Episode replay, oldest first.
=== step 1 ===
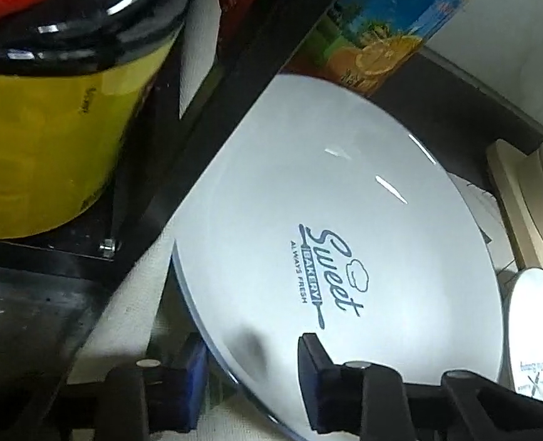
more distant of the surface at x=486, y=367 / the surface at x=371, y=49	The surface at x=371, y=49
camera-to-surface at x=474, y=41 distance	35.3 cm
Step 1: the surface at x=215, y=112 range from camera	10.0 cm
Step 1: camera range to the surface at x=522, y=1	31.4 cm
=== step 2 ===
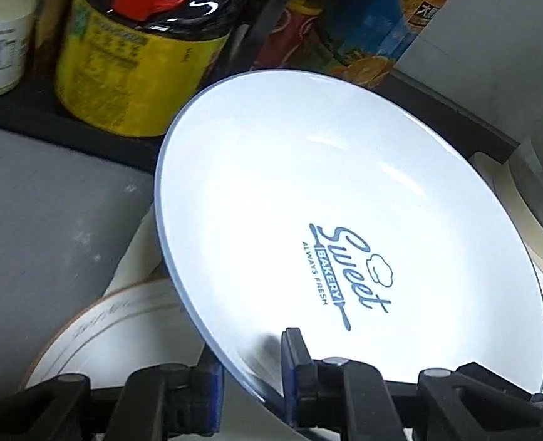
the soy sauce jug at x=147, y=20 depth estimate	21.7 cm
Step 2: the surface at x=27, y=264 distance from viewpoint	22.1 cm
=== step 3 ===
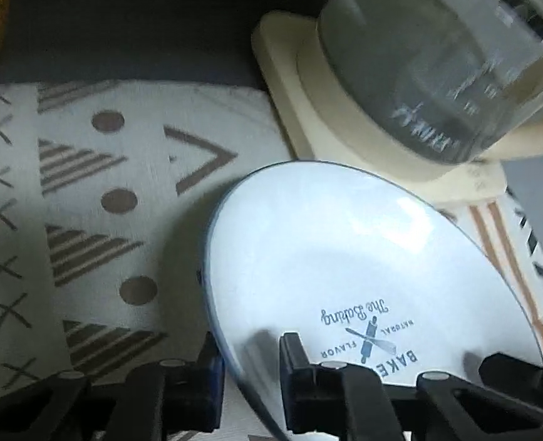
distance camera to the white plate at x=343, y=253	21.4 cm
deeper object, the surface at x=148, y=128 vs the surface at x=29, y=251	The surface at x=148, y=128
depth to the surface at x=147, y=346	19.5 cm
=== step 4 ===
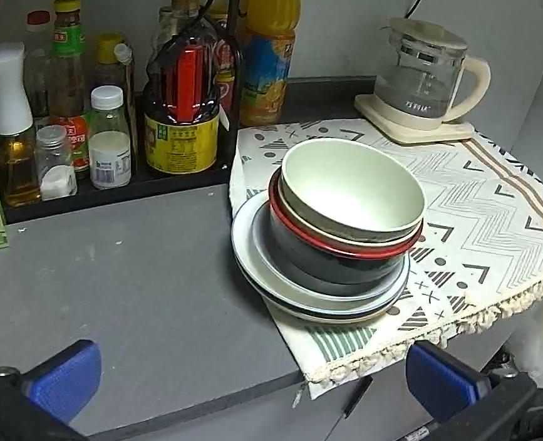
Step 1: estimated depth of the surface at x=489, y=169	39.2 cm
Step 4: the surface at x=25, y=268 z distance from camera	46.5 cm
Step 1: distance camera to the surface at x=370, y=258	22.2 cm
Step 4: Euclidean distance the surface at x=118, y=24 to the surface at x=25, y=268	36.1 cm
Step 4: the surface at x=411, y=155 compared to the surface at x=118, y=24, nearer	The surface at x=118, y=24
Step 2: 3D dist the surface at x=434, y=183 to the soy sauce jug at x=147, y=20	17.9 cm
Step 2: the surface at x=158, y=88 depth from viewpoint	24.8 cm
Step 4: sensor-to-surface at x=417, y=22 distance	75.9 cm
